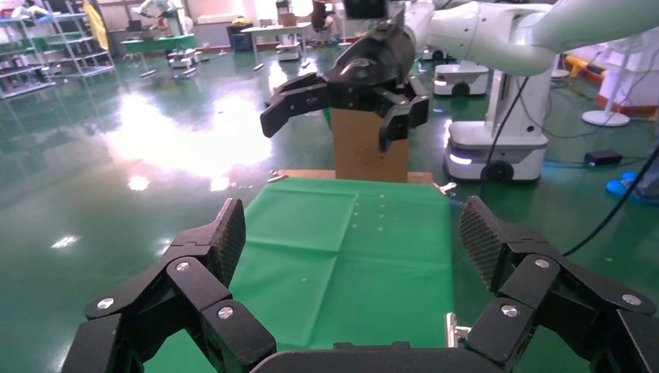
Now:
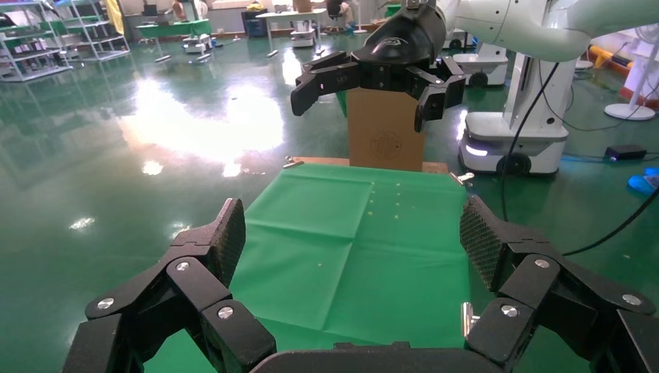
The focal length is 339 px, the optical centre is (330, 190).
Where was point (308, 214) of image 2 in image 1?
[293, 228]
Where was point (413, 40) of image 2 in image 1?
[380, 61]
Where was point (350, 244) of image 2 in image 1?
[334, 257]
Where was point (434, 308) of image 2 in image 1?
[419, 319]
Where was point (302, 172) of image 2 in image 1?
[287, 186]
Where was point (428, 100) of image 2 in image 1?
[392, 121]
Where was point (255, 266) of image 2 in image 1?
[239, 281]
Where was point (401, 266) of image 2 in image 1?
[385, 277]
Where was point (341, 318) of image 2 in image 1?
[326, 333]
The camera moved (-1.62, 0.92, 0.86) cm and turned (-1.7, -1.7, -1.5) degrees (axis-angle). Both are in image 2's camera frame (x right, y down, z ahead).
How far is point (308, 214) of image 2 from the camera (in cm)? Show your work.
In image 1: (293, 228)
Lens distortion: small
Without the rotation = (293, 228) rotated by (1.7, 1.7, 1.5) degrees = (302, 217)
Parallax in x = 302 - 308 = -6 px, too small to triangulate
Depth by eye ≈ 92.5 cm
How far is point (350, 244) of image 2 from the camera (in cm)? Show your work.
In image 1: (334, 257)
Lens distortion: small
Without the rotation = (334, 257) rotated by (1.7, 1.7, 1.5) degrees = (342, 247)
Parallax in x = 342 - 350 = -8 px, too small to triangulate
Depth by eye ≈ 82.5 cm
